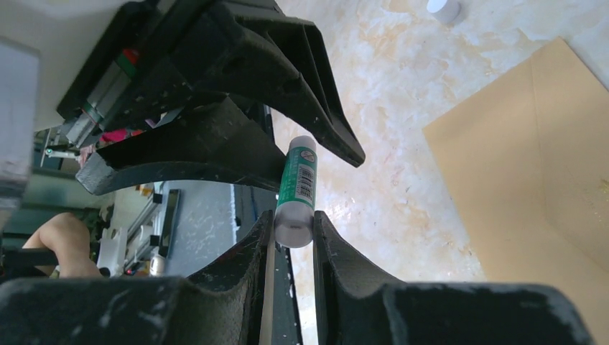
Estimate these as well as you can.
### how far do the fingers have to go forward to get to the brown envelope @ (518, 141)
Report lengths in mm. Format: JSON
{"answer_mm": 74}

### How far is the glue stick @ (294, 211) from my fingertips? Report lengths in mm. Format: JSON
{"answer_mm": 8}

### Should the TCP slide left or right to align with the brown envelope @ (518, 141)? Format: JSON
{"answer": "right"}

